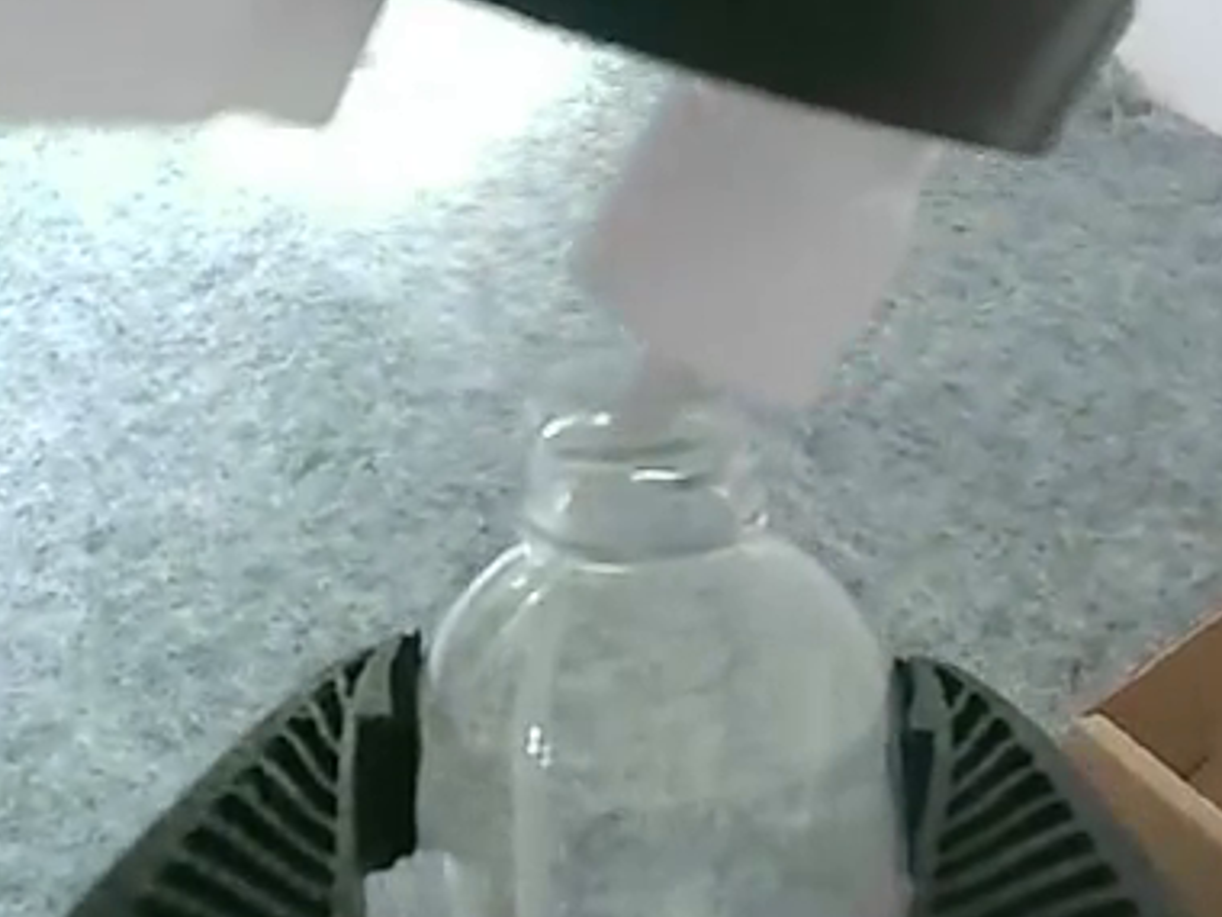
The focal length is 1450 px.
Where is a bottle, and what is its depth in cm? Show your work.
Position in the image: (657, 802)
Opposite edges: (422, 760), (889, 760)
Apparent size = 889 − 422 = 467 px
Actual size ≈ 4.2 cm
Depth = focal length × actual size / apparent size = 1450 × 4.2 / 467 = 13.0 cm
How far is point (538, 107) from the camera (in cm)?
46.9
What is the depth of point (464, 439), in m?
0.343
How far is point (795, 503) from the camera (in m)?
0.328
